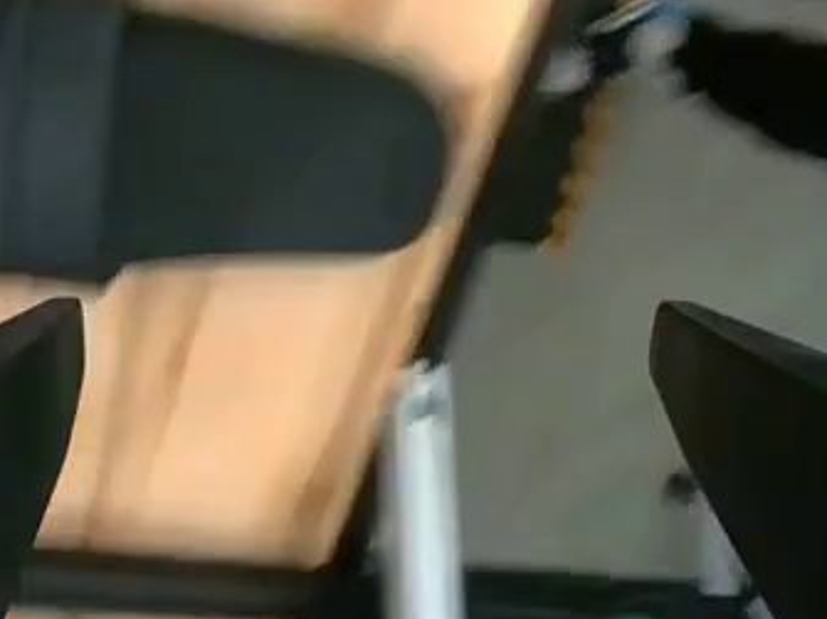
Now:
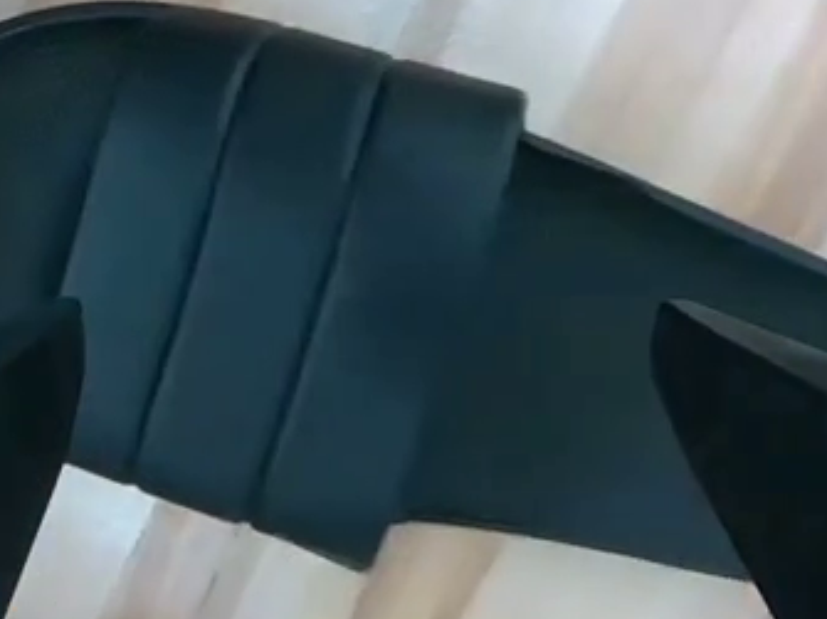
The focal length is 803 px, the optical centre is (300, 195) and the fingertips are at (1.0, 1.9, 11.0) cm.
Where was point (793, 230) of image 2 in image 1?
[367, 18]
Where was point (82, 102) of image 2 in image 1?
out of view
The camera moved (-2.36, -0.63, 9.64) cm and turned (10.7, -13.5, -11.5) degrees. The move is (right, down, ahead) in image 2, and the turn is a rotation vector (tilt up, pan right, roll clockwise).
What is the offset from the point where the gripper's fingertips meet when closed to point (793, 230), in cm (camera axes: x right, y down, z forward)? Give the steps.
Match in image 1: (367, 18)
Lens distortion: small
Without the rotation = (367, 18) rotated by (-10.7, 13.5, 11.5) degrees = (581, 202)
Parallax in x = 581 - 793 = -212 px
Pixels from centre = 581 - 300 = 281 px
Depth = (focal length * move right - pixels from centre * move ahead) / parallax = (803 * (-2.36) - 281 * 9.64) / (-212) = (-1895.08 - 2708.84) / (-212) = -4603.92 / (-212) = 21.7 cm
Right of the camera: about 13.5 cm
Down from the camera: about 1.0 cm
From the fingertips = (right, down, depth) - fingertips = (13.5, 1.0, 21.7) - (1.0, 1.9, 11.0) = (12.5, -0.9, 10.7) cm
Would closing now pinch that exact spot? no
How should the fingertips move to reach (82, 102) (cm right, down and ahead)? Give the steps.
Match in image 1: out of view, so can't triangulate
Depth: about 16.5 cm
Right of the camera = (x - centre x) * depth / focal length = (82 - 300) * 16.5 / 803 = -4.5 cm
Down from the camera = (y - centre y) * depth / focal length = (102 - 195) * 16.5 / 803 = -1.9 cm
From the fingertips = (right, down, depth) - fingertips = (-4.5, -1.9, 16.5) - (1.0, 1.9, 11.0) = (-5.5, -3.8, 5.5) cm
Would closing now pinch that exact spot? no
